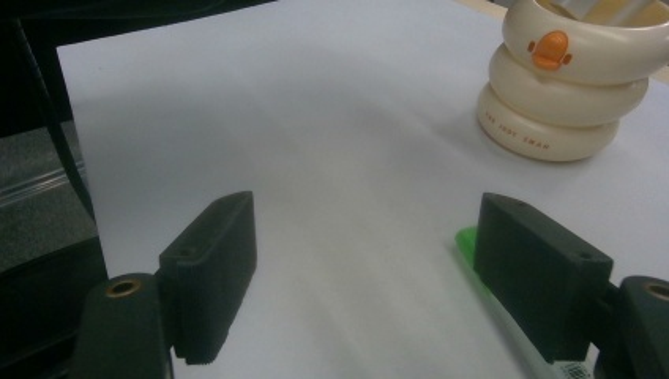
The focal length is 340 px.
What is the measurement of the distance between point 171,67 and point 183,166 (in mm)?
166

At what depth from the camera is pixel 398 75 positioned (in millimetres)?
356

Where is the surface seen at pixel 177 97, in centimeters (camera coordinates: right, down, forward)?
(-15.2, -9.0, 33.2)

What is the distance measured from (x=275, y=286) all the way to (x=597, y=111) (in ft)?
0.77

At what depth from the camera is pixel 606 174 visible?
25.5 cm

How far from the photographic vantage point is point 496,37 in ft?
1.36

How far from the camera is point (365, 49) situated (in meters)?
0.39

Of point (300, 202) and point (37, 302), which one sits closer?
point (300, 202)

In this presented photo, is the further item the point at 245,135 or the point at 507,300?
the point at 245,135

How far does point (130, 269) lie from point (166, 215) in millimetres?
42

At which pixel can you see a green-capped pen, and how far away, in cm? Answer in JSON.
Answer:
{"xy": [466, 240], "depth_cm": 20.2}

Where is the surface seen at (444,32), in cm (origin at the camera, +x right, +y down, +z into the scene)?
(13.7, -19.5, 42.4)

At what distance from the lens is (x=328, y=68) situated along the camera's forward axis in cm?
36.5

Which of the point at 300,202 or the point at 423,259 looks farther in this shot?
the point at 300,202

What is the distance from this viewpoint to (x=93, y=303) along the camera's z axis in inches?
2.36

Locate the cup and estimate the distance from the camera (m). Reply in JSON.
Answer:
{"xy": [562, 87], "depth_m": 0.221}

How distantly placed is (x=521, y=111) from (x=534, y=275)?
0.664ft

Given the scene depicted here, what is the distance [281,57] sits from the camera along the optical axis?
0.38m

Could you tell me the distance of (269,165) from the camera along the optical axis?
0.876ft
